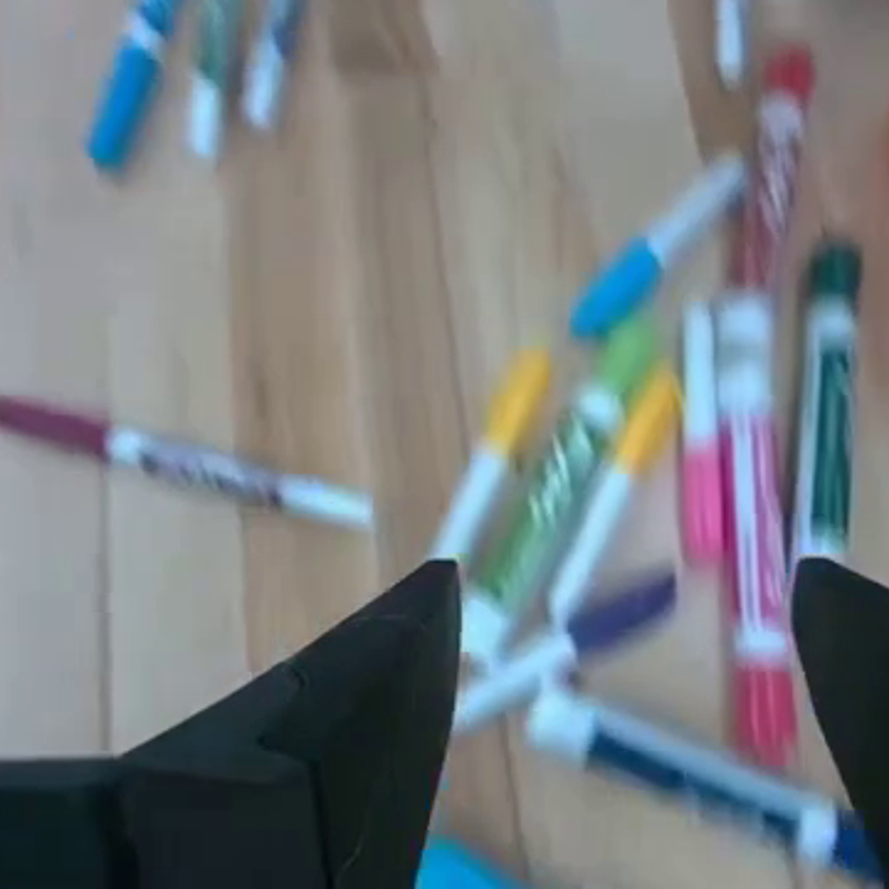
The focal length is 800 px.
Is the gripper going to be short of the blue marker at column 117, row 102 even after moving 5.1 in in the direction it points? Yes
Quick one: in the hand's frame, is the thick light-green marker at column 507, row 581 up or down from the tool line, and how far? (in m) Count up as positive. -0.07
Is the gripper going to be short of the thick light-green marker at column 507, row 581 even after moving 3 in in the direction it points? Yes
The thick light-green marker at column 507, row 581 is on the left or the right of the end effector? left
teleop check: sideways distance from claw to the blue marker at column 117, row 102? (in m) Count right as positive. -0.17
